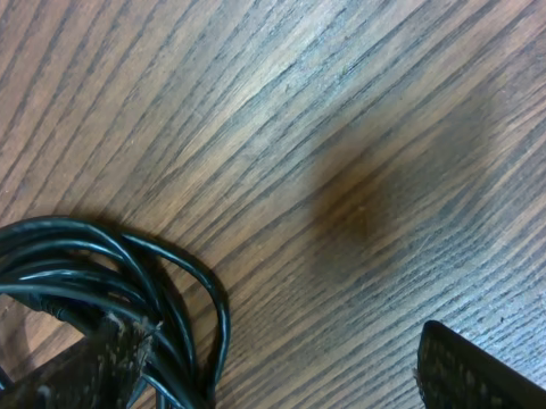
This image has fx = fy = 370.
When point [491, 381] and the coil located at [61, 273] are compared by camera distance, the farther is the coil located at [61, 273].
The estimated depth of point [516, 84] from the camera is 10 cm.
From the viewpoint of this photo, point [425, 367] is 9 cm away.
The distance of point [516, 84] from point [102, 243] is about 14 cm.
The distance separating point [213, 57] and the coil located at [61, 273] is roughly 9 cm.
